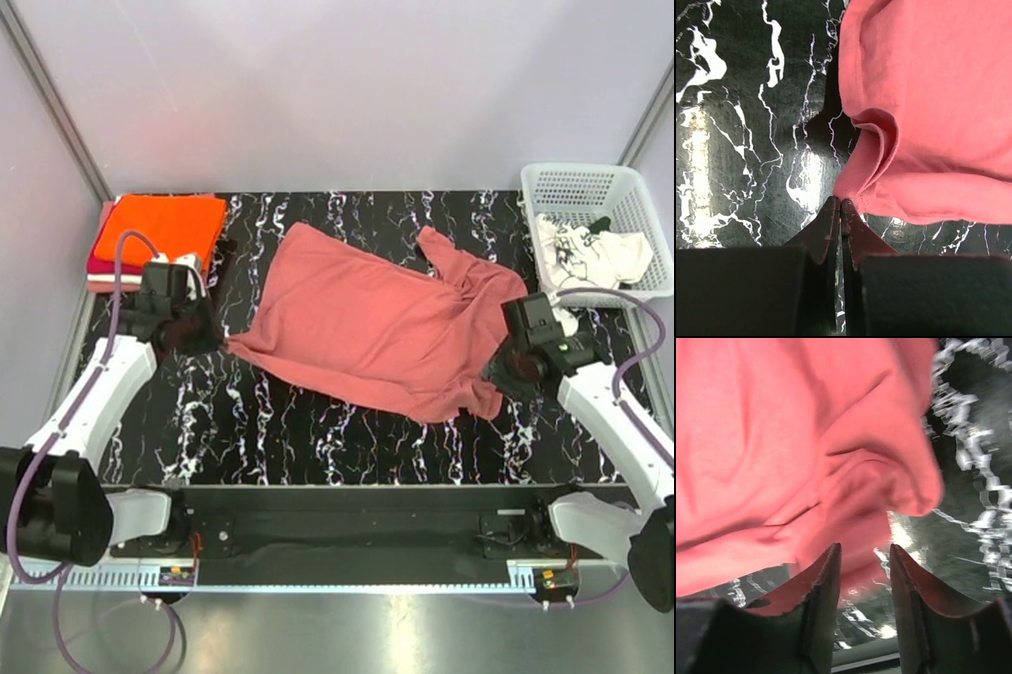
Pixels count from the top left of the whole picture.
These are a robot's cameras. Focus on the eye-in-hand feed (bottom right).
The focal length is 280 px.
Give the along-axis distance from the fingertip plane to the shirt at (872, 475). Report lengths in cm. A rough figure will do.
Approx. 8 centimetres.
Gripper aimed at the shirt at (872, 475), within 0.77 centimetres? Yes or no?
No.
